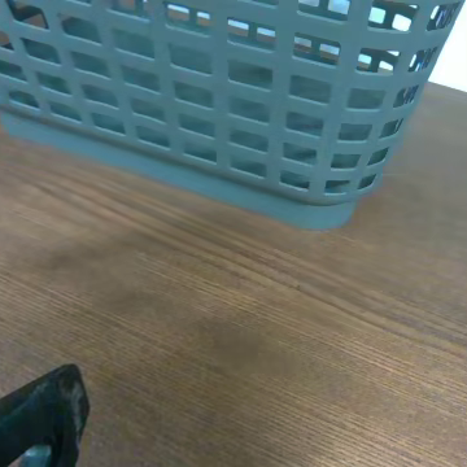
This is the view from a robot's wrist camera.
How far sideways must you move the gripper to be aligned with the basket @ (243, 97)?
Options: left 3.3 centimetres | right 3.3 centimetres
left 3.3 centimetres

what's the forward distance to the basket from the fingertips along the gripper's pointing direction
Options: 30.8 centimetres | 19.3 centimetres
19.3 centimetres

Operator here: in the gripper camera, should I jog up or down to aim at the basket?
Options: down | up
up

